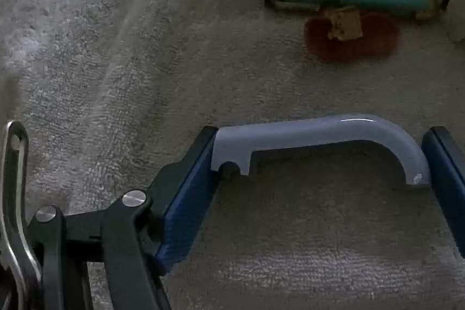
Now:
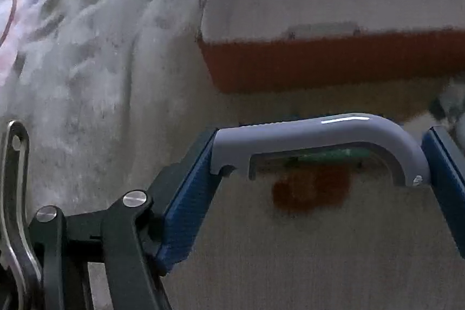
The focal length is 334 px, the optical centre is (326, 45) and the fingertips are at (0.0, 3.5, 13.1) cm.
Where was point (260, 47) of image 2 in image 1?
out of view
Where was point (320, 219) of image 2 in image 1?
[358, 81]
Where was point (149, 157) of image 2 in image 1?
out of view
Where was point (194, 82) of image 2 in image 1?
out of view
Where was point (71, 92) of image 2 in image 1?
out of view
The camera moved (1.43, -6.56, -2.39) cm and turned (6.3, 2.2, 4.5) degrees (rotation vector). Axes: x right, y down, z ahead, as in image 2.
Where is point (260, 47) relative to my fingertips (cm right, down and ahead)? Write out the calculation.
In image 1: out of view, so can't triangulate
Depth by eye: about 17.3 cm
Right of the camera = (x - centre x) * depth / focal length = (260 - 326) * 17.3 / 334 = -3.4 cm
Down from the camera = (y - centre y) * depth / focal length = (47 - 45) * 17.3 / 334 = 0.1 cm
Offset = (right, down, depth) - fingertips = (-3.4, 0.1, 17.3) - (0.0, 3.5, 13.1) = (-3.4, -3.4, 4.2) cm
Between the fingers? no
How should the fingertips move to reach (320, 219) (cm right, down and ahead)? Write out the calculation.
In image 1: (358, 81)
Lens distortion: too large to triangulate
Depth by eye: about 15.9 cm
Right of the camera: about -0.3 cm
Down from the camera: about 9.2 cm
Offset = (right, down, depth) - fingertips = (-0.3, 9.2, 15.9) - (0.0, 3.5, 13.1) = (-0.3, 5.7, 2.8) cm
Between the fingers? no
